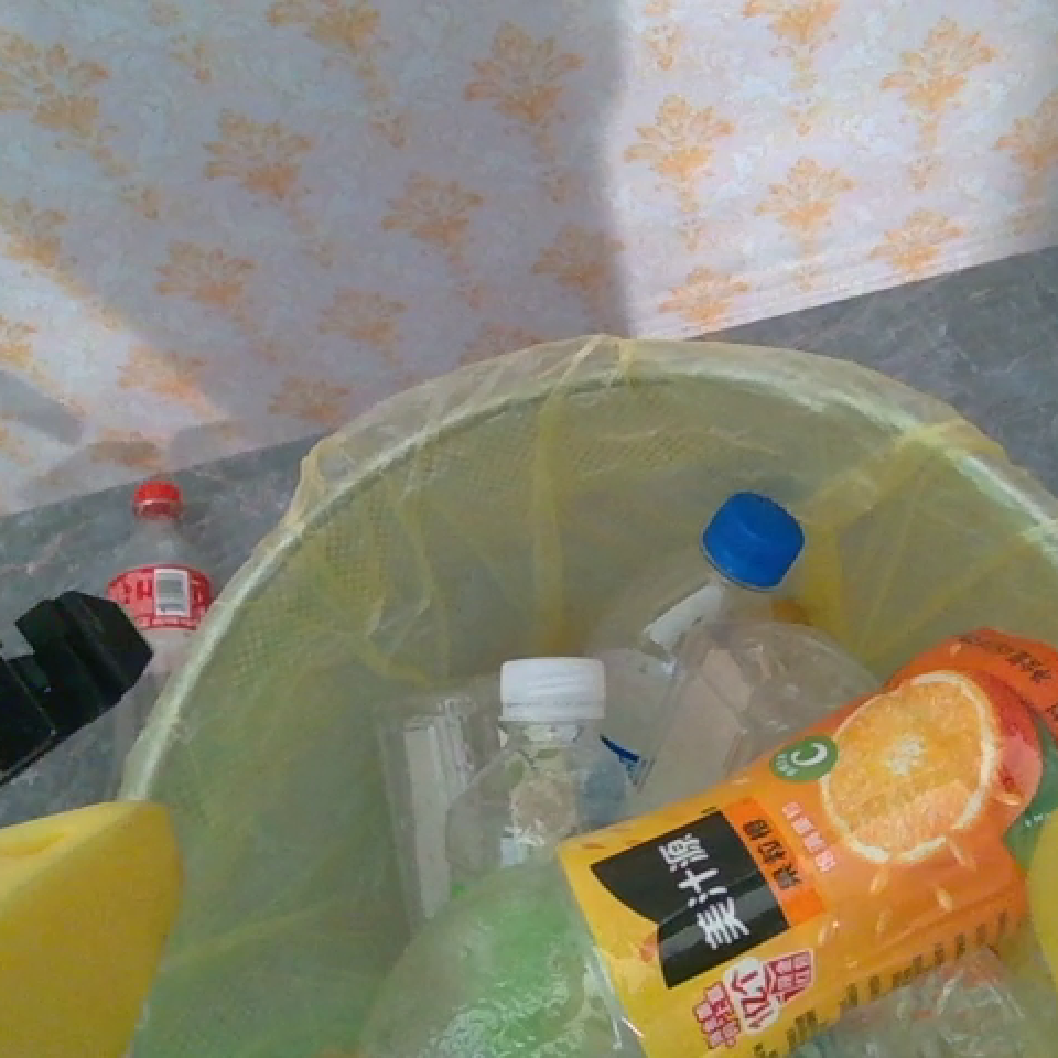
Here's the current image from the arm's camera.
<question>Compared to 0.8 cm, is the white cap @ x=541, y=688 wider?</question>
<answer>Yes.</answer>
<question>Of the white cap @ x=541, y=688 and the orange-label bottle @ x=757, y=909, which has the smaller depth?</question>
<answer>orange-label bottle</answer>
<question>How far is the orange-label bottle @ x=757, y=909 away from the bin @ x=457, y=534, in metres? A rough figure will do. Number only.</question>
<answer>0.16</answer>
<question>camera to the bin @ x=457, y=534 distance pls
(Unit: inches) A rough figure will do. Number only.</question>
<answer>11</answer>
